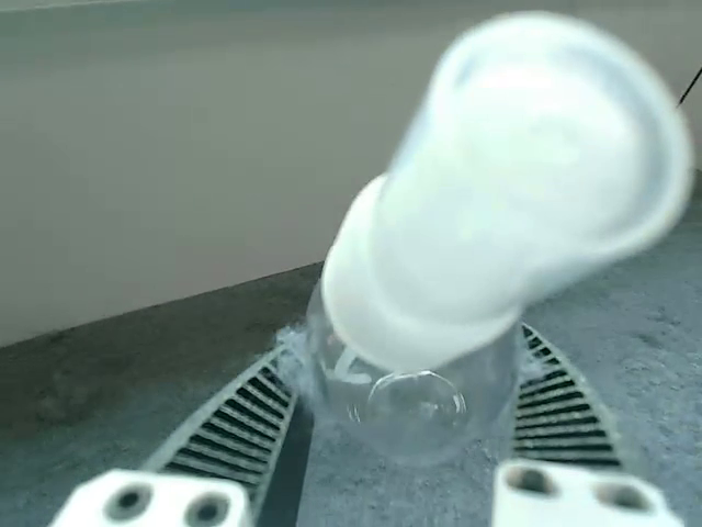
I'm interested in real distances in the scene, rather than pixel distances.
how far away is pixel <6, 135> from pixel <142, 380>
Roughly is fine.

Somewhere around 8 inches.

Need depth of pixel <142, 380> from the camera. Roughly is fine.

15 inches, roughly.

How far back from the lens is pixel <115, 452>? Roughly is fine.

That's 13 inches.

Let me know the depth of pixel <155, 393>. Roughly is fine.

That's 15 inches.

Guess how far pixel <629, 482> is from the lens. Roughly is fine.

The camera is 3 inches from pixel <629, 482>.

Is pixel <61, 337> at a shallower depth than pixel <6, 135>?

No.

I'd like the distance from the camera to pixel <178, 135>. Roughly is fine.

The camera is 15 inches from pixel <178, 135>.

